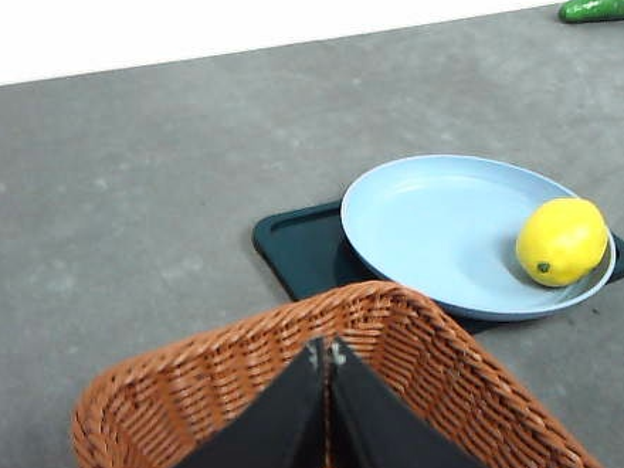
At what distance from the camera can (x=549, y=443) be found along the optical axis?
0.291 metres

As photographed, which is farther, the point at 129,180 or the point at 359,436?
the point at 129,180

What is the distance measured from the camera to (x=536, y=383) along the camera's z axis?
1.312 ft

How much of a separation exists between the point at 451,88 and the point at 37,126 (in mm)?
448

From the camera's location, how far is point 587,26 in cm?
95.5

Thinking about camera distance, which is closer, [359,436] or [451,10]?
[359,436]

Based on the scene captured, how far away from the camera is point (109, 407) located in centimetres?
29.8

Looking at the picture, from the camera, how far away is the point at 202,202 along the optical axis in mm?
536

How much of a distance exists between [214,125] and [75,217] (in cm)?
18.7

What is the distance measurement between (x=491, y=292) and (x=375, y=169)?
148 millimetres

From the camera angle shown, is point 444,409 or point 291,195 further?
point 291,195

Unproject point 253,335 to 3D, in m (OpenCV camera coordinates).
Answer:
(-0.031, 0.053, 0.336)

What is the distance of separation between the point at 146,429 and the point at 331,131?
402 millimetres

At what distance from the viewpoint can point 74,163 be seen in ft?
1.868

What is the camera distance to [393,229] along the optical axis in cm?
51.7

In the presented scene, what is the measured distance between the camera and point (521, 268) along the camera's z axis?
486mm

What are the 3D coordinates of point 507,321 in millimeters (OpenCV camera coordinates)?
(134, 60, 440)

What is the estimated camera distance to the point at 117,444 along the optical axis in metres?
0.288

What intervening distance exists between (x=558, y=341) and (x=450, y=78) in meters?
0.428

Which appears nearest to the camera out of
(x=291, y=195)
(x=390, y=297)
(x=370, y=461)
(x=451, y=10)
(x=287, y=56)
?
(x=370, y=461)

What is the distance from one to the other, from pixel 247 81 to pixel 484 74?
291 mm

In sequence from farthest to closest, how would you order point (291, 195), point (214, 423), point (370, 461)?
point (291, 195) → point (214, 423) → point (370, 461)

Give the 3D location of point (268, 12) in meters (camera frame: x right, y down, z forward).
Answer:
(-0.053, -0.272, 0.791)
